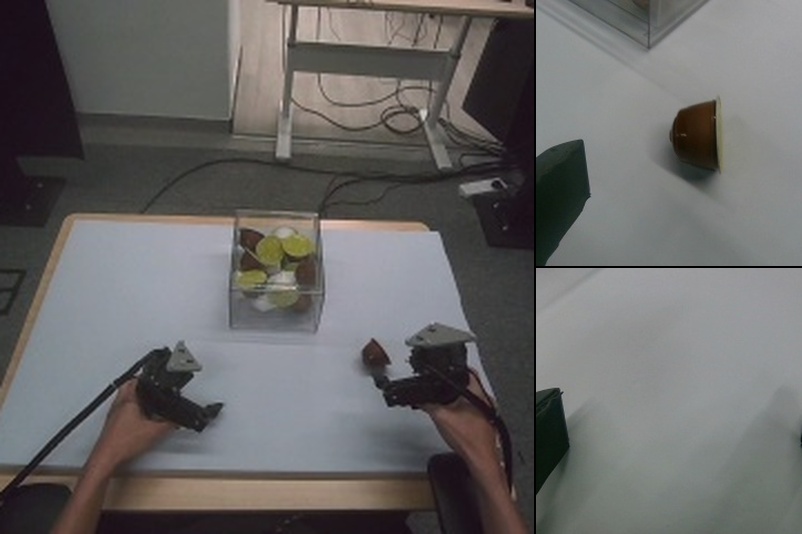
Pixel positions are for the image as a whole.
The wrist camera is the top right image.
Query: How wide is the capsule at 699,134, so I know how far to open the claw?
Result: approx. 3.3cm
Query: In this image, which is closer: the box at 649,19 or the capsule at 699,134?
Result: the capsule
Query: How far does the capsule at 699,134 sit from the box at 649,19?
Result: approx. 12.4cm
